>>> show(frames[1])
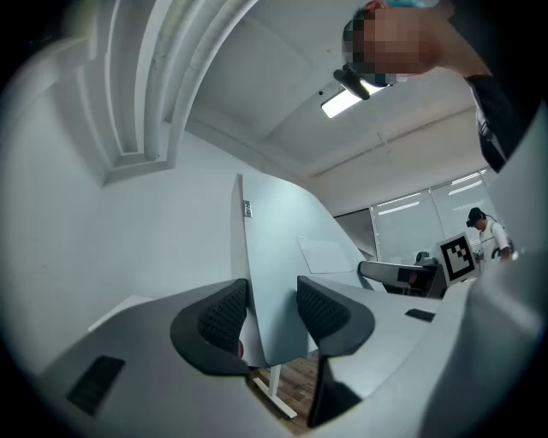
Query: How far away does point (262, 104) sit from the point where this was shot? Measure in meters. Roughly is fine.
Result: 1.5 meters
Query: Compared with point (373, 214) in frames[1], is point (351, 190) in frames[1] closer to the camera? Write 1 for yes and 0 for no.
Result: 0
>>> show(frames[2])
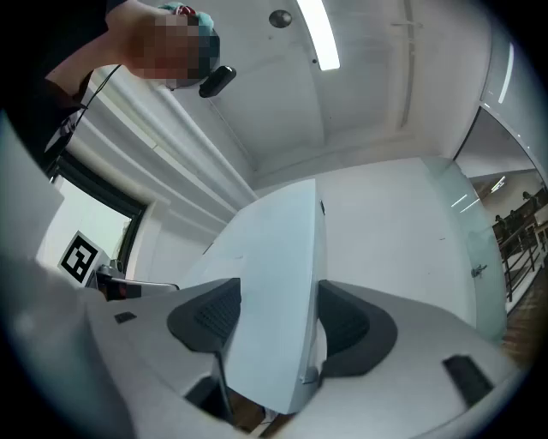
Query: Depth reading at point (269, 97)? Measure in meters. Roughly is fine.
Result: 1.4 meters
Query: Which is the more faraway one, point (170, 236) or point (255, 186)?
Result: point (255, 186)
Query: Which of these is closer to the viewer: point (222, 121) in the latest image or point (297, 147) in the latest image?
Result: point (222, 121) in the latest image
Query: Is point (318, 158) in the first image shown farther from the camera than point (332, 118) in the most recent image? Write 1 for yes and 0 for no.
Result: 1
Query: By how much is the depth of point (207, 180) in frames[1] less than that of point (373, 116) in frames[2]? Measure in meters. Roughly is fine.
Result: 0.3 meters
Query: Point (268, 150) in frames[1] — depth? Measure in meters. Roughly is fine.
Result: 2.1 meters
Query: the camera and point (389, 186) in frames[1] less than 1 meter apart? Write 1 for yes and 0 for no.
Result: 0
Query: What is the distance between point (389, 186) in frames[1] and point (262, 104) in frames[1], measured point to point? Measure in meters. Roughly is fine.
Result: 2.4 meters
